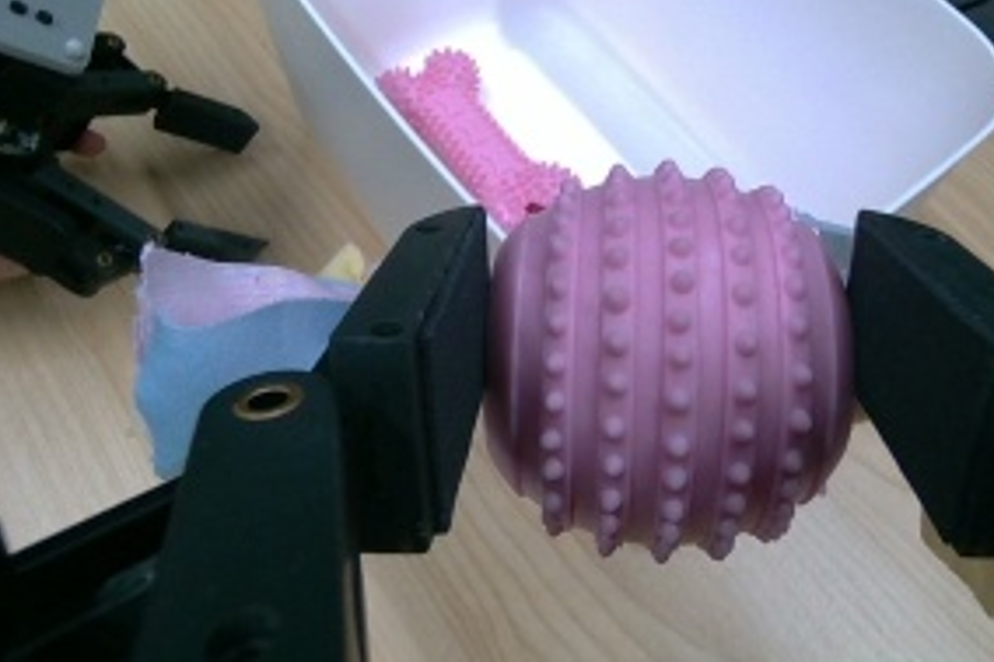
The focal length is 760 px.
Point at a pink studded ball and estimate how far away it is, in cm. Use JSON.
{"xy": [670, 355], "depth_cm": 8.9}
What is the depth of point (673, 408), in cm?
8.9
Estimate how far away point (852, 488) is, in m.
0.317
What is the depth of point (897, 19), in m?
0.276
